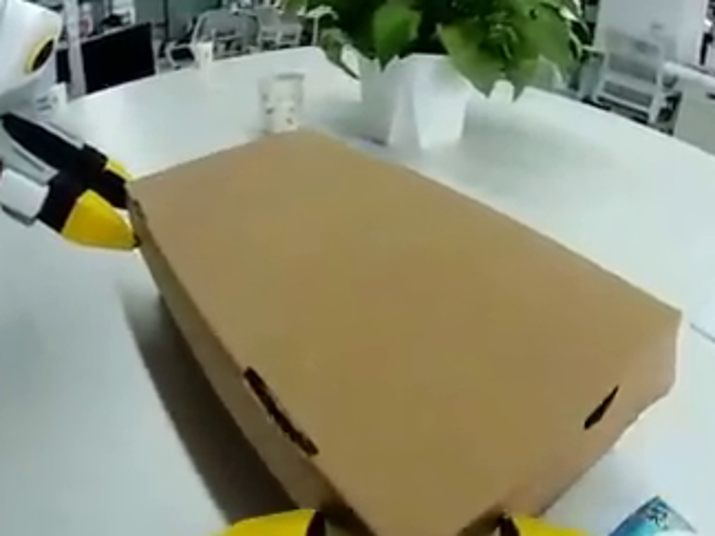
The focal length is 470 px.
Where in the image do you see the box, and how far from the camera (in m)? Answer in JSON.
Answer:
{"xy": [391, 318], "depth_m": 0.155}

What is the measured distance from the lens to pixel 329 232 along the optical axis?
0.21 meters

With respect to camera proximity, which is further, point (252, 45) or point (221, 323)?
point (252, 45)

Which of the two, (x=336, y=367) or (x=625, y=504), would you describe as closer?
(x=336, y=367)

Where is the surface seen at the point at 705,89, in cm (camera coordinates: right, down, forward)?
(206.8, -115.8, 211.8)

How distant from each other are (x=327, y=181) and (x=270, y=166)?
47 millimetres

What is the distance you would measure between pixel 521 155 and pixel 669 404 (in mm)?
423

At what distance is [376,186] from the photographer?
0.808ft

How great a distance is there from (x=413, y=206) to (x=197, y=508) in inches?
7.07

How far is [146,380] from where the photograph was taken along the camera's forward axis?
0.26 meters

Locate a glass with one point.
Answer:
[279,104]

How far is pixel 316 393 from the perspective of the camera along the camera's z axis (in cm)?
13.0

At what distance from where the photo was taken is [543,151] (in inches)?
23.62

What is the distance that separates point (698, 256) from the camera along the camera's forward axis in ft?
1.22

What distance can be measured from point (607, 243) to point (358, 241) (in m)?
0.30

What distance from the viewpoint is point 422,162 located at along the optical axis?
0.55m

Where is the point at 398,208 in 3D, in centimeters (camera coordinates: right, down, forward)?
(1.9, -2.9, 22.3)

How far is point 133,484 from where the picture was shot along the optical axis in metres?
0.20

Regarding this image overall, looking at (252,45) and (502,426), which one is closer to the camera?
(502,426)
